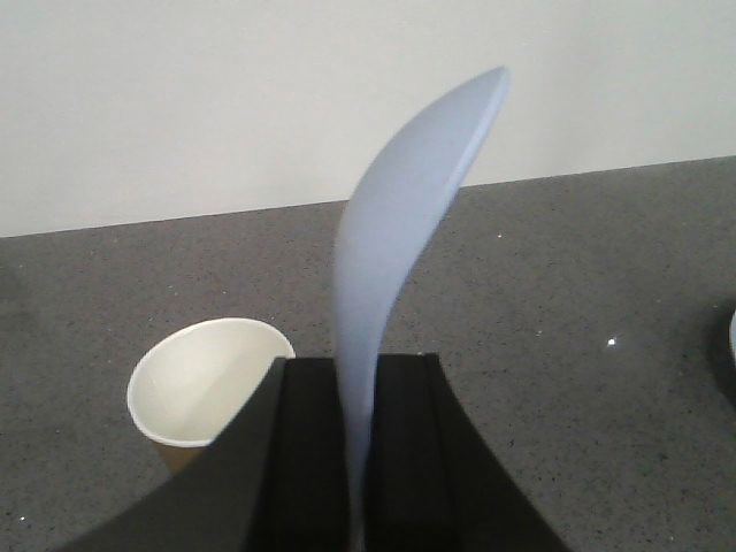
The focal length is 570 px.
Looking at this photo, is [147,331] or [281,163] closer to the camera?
[147,331]

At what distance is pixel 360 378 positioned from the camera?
3.62 inches

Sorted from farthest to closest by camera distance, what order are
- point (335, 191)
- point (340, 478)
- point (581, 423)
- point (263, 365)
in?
1. point (335, 191)
2. point (581, 423)
3. point (263, 365)
4. point (340, 478)

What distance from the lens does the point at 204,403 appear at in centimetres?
34.6

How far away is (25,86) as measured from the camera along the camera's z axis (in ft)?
1.938

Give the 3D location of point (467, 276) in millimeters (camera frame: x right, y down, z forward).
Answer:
(113, 24, 574)

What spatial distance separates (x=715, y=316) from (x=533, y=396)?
197mm

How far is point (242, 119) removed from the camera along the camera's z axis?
639 millimetres

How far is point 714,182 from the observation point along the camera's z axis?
69.9cm

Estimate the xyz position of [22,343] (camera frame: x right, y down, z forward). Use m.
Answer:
(-0.306, 0.083, 0.529)

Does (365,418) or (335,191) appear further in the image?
(335,191)

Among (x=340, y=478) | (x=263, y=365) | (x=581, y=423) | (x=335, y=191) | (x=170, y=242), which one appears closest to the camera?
(x=340, y=478)

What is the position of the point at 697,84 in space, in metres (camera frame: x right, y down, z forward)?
(0.410, -0.203, 0.688)

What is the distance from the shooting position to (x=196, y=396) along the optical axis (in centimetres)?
34.3

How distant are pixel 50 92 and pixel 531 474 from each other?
579 millimetres

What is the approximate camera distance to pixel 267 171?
2.230 ft

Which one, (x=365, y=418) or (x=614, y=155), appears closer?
(x=365, y=418)

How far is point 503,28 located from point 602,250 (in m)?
0.261

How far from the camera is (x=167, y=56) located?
593 mm

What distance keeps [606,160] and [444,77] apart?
25.0 centimetres

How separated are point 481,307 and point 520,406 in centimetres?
11.7

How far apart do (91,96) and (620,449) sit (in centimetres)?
58.9

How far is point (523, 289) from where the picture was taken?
553 millimetres
